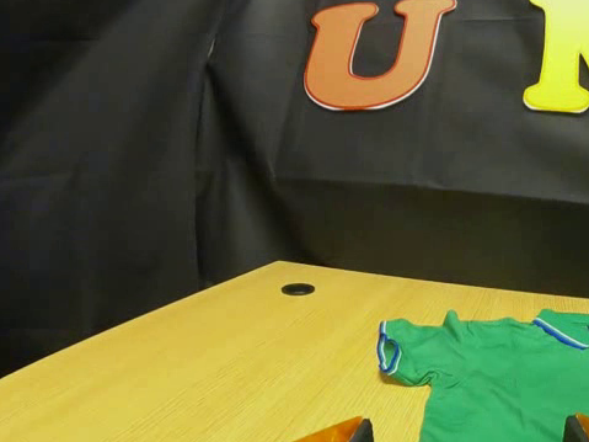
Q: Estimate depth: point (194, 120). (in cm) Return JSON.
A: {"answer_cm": 87.8}
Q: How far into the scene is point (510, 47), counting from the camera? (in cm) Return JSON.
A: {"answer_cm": 54.1}
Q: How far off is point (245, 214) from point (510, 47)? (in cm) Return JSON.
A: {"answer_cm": 62.8}
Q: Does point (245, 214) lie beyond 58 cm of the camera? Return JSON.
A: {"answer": true}
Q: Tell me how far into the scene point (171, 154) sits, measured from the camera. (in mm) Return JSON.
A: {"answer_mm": 856}
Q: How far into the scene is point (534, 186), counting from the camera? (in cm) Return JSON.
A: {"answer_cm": 51.0}
